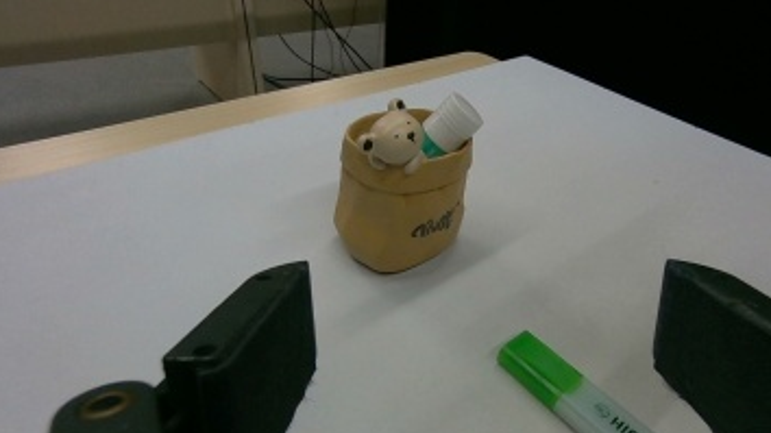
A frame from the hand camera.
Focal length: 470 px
[INFO] the green cap span across (centimeters): 2.3
[INFO] the green cap at pixel [539, 368] / the tan bear-faced pouch at pixel [399, 216] distance (centimeters): 11.2
[INFO] the green cap camera depth (centimeters): 23.9
[INFO] the green cap length (centimeters): 3.8
